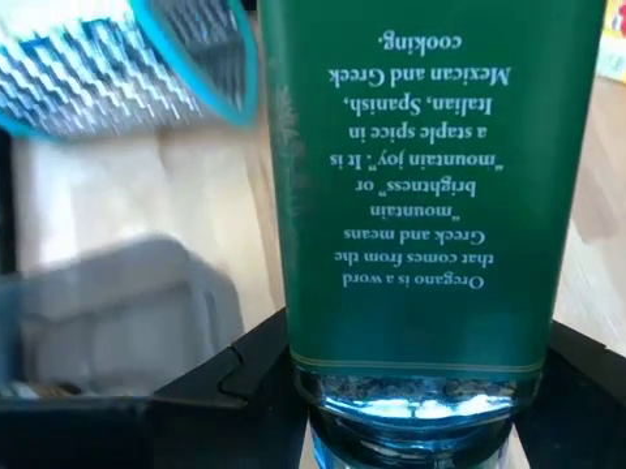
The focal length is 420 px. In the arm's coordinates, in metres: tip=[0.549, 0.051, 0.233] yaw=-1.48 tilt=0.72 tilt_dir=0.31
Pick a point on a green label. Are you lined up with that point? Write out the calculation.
Green label: at (421, 196)
Going straight down, the gripper lands at: (405, 311)
Error right in the image: about 0.009 m
Error up in the image: about 0.006 m
Image right, in the arm's axes = (cos(yaw), sin(yaw)) = (cos(-1.48), sin(-1.48)) = (0.091, -0.996)
Image up, in the arm's axes = (-sin(yaw), cos(yaw)) = (0.996, 0.091)
Move = error right * image right + error up * image up = 0.009 * (0.091, -0.996) + 0.006 * (0.996, 0.091) = (0.007, -0.008) m
New position = tip + move = (0.549, 0.051) + (0.007, -0.008) = (0.556, 0.043) m
Length of the move = sqrt(0.007^2 + (-0.008)^2) = 0.011 m
Lined up (within 0.02 m)? 0.011 < 0.02, so yes
